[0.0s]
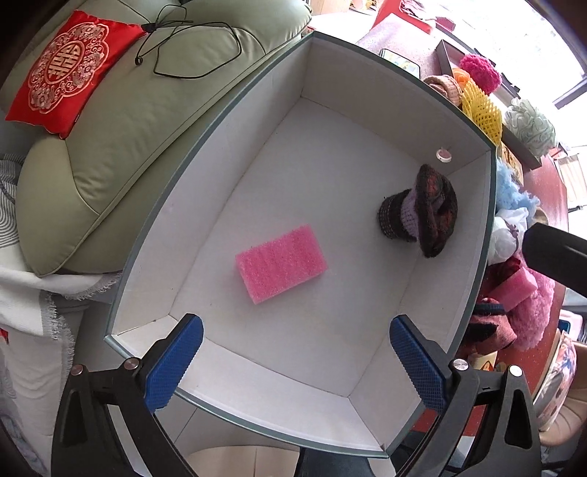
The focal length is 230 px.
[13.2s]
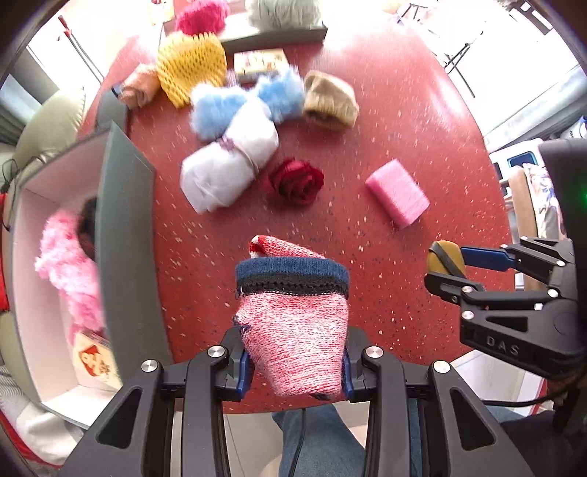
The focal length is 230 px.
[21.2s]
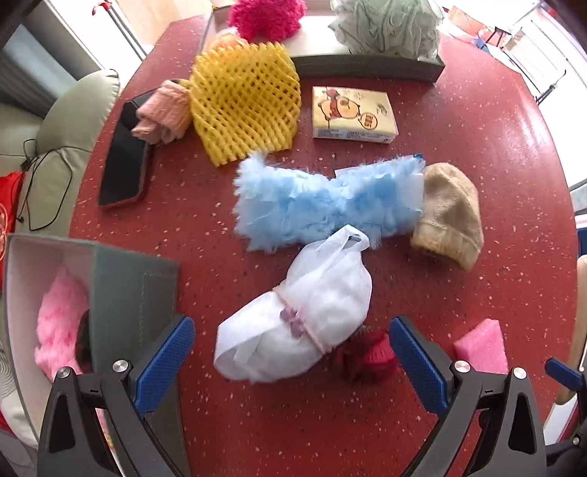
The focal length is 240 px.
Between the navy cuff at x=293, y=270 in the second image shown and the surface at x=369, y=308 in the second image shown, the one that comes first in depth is the navy cuff at x=293, y=270 in the second image shown.
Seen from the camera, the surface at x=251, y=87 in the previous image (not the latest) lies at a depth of 0.247 m.
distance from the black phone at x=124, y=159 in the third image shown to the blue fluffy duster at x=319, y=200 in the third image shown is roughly 0.226 m
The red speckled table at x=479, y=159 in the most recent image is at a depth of 0.191 m.
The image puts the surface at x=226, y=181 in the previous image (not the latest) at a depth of 0.186 m.
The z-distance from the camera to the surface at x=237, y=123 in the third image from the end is 0.132 m.
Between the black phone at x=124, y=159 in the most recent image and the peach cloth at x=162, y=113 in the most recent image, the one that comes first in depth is the peach cloth.
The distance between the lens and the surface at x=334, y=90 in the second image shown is 0.201 m.
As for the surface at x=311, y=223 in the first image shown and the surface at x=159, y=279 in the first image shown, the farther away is the surface at x=311, y=223 in the first image shown.
